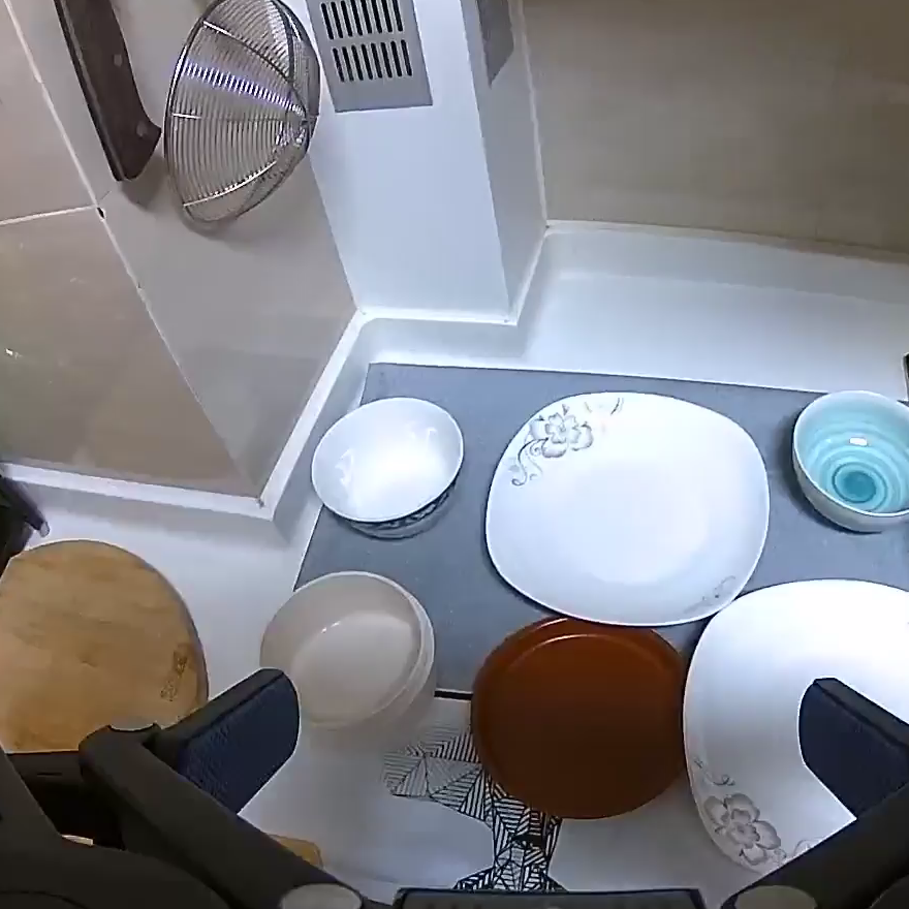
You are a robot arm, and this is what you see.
(1) Out of the orange plate at pixel (577, 709) and the large white plate at pixel (629, 508), which is the smaller object in actual size?
Solution: the orange plate
(2) The round white plate at pixel (881, 638) is fixed in place; which horizontal direction should the bowl at pixel (388, 466) be shifted to reach it?
Solution: right
(3) Left or right: which way does the large white plate at pixel (629, 508) travel to reach the bowl at pixel (388, 466) in this shot?
Solution: left
